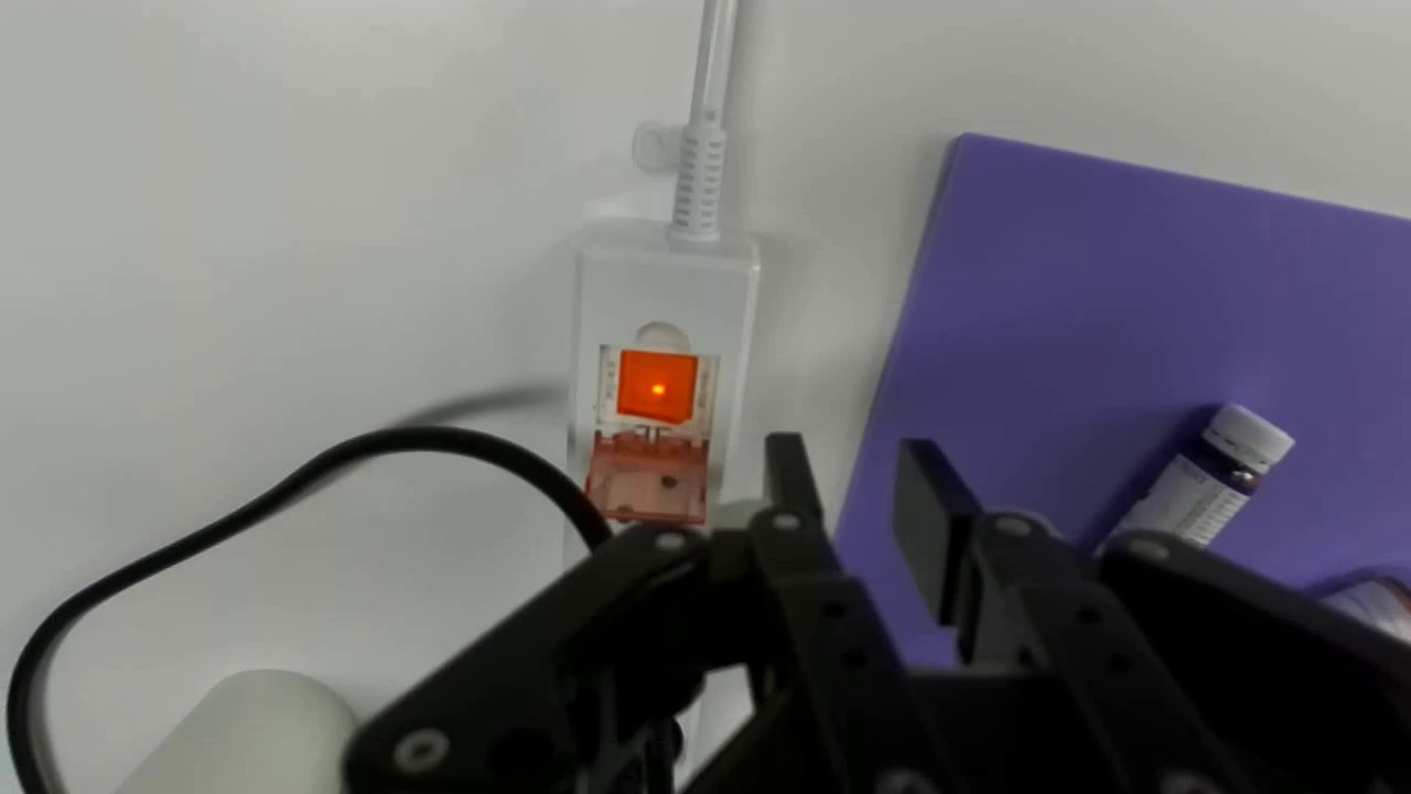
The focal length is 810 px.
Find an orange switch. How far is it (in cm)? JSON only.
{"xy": [654, 376], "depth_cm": 22.6}
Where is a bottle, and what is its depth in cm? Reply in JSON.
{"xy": [1203, 489], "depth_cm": 26.2}
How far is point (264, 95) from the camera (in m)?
0.23
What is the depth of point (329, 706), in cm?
31.3
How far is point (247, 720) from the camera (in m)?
0.29
